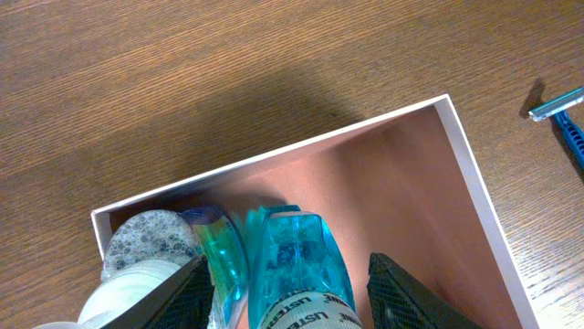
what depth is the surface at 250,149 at 9.5 inches
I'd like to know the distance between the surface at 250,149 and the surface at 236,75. 2.5 inches
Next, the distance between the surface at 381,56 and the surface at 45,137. 11.2 inches
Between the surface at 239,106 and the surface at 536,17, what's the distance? 11.4 inches
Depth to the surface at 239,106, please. 9.6 inches
